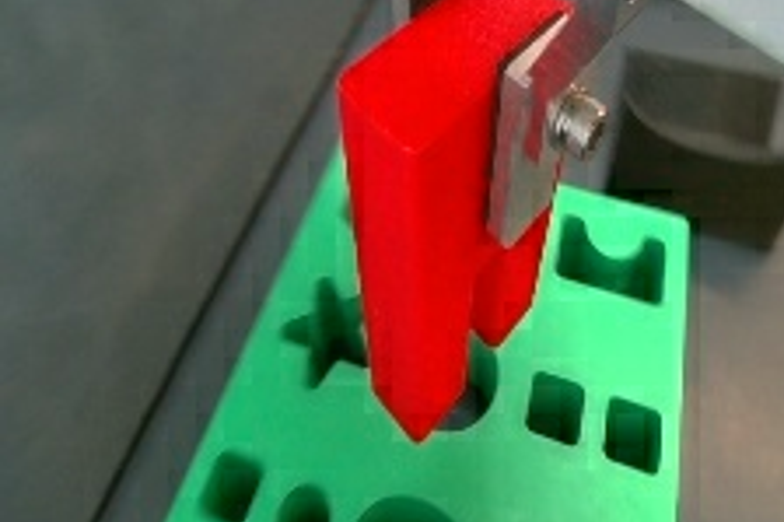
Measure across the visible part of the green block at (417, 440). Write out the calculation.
Actual span ≈ 22.9 cm
Endpoints: (216, 417), (675, 471)
Apparent span = √((675 - 216)² + (471 - 417)²) = 462 px
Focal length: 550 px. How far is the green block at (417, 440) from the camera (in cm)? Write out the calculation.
Depth = focal length × actual span / apparent span = 550 × 22.9 / 462 = 27.3 cm
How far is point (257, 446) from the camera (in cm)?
27.4
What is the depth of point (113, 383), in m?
0.32
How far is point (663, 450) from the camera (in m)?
0.27
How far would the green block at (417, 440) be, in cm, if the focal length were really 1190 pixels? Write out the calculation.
Depth = focal length × actual span / apparent span = 1190 × 22.9 / 462 = 59.0 cm
